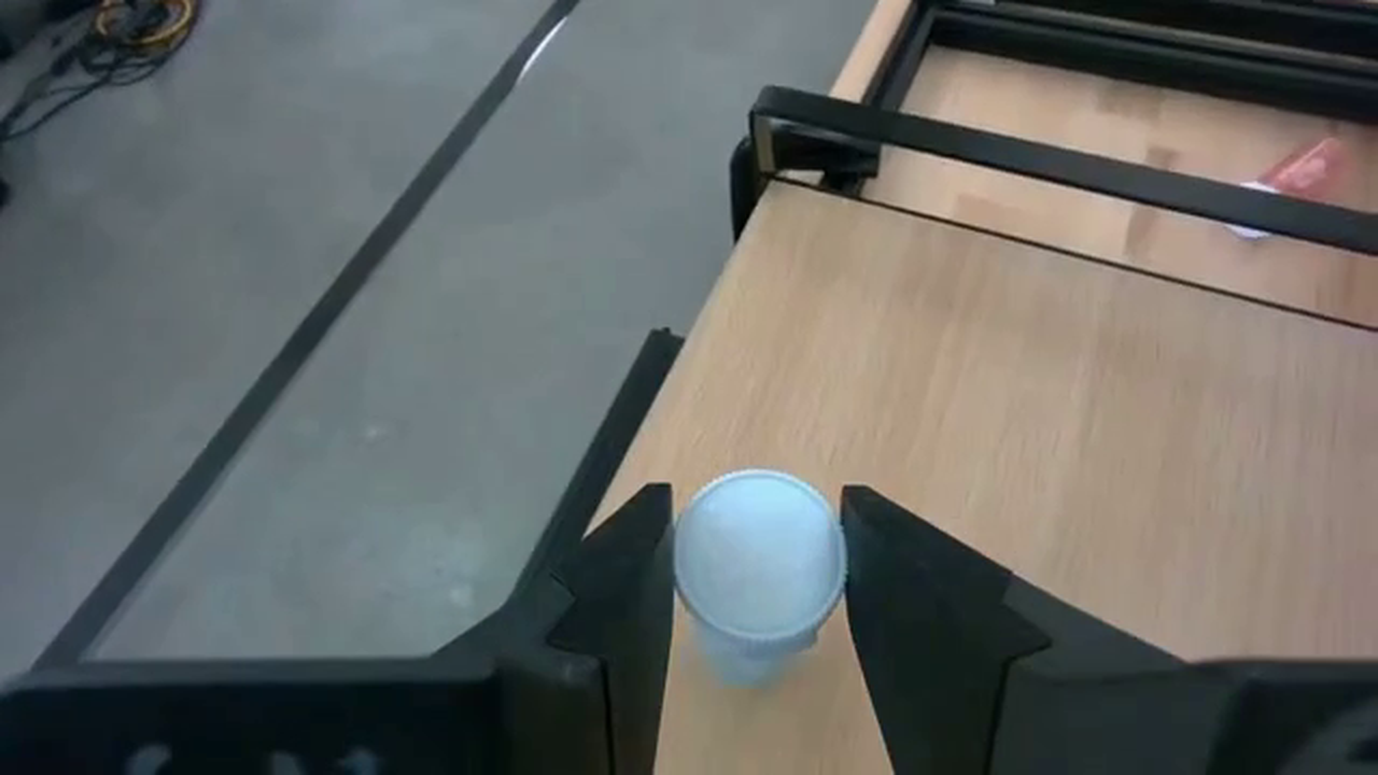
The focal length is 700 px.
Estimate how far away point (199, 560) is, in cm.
127.0
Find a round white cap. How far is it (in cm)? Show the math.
Pixel: (758, 530)
Endpoints: (760, 470), (760, 642)
Size in pixels = 642 − 470 = 172 px
Actual size ≈ 2.5 cm
Depth = focal length × actual size ÷ size in pixels = 700 × 2.5 ÷ 172 = 10.2 cm
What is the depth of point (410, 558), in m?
1.221
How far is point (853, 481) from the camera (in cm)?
17.3
